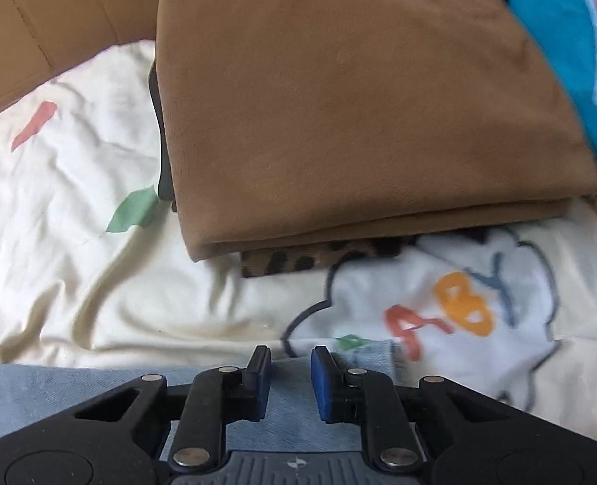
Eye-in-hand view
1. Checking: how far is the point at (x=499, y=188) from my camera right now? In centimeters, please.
16.2 centimeters
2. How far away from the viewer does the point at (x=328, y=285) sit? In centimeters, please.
18.4 centimeters
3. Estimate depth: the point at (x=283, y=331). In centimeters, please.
17.7 centimeters
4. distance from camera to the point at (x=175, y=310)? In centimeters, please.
17.9 centimeters
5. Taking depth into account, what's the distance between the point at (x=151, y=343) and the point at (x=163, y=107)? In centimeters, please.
12.7 centimeters
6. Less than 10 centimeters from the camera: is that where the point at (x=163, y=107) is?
no
